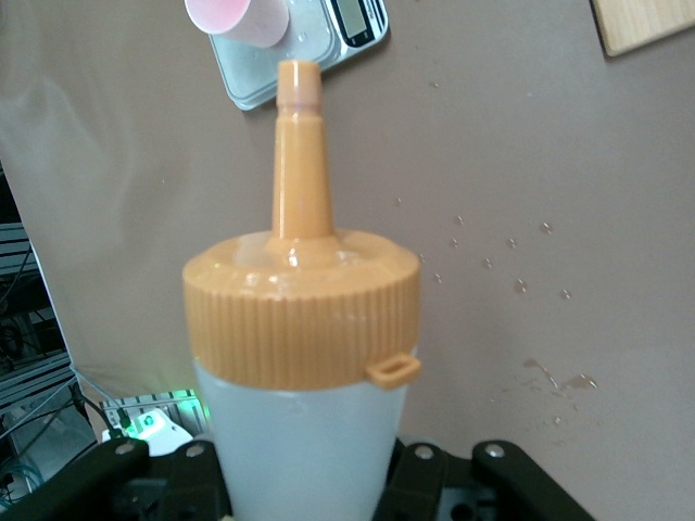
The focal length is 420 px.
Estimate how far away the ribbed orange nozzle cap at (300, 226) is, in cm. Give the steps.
Actual size ≈ 6.3 cm
Opposite edges: (299, 62), (302, 389)
Size in the image = √((302 − 299)² + (389 − 62)²) = 327 px
Distance from the camera = focal length × actual size ÷ size in the image = 420 × 6.3 ÷ 327 = 8.1 cm
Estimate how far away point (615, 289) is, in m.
0.405
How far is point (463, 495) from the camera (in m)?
0.103
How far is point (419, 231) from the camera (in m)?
0.469
